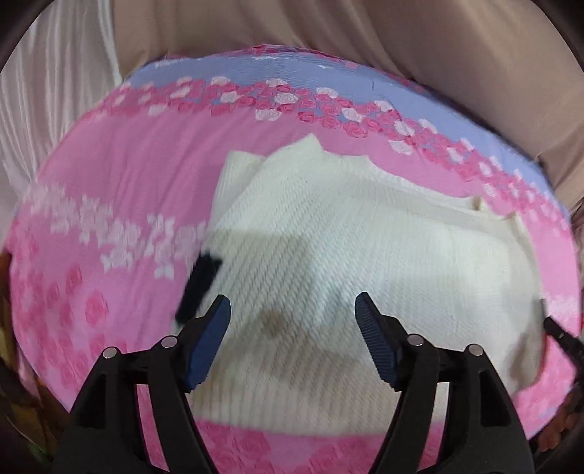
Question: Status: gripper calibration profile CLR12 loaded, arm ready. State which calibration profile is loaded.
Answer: Profile CLR12

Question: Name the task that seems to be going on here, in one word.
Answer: Folding

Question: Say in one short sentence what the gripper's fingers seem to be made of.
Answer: They seem to be made of black plastic or a similar hard material.

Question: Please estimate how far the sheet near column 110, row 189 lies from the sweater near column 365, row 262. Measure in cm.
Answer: about 29.4 cm

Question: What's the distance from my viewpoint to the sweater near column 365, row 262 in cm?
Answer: about 15.8 cm

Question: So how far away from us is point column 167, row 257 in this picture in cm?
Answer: about 18.0 cm

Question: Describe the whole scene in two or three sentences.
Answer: A pale, cream-coloured garment lies partly folded on a pink floral cloth with a blue band near its far edge. Two black gripper fingers reach in from the bottom of the view. Plain, light-coloured fabric is visible in the background.

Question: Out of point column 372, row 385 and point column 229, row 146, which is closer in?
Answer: point column 372, row 385

